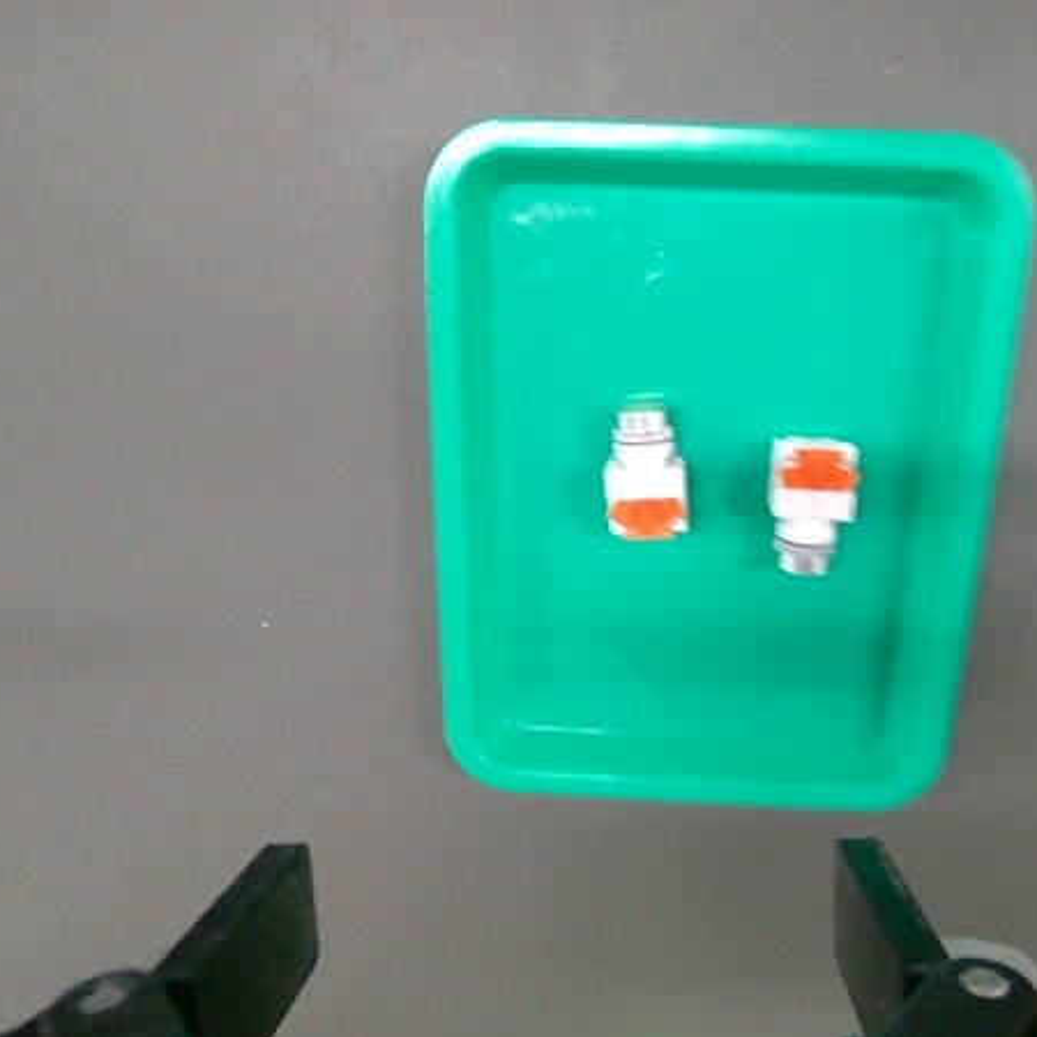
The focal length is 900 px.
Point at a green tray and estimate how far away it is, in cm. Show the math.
Pixel: (789, 282)
Edge pixels: (709, 801), (733, 128)
Span in the image = √((733 - 709)² + (801 - 128)²) = 673 px
True span ≈ 33.0 cm
Distance from the camera = focal length × true span / span in the image = 900 × 33.0 / 673 = 44.1 cm
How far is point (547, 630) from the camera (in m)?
0.484
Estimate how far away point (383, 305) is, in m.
0.432
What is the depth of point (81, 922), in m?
0.570
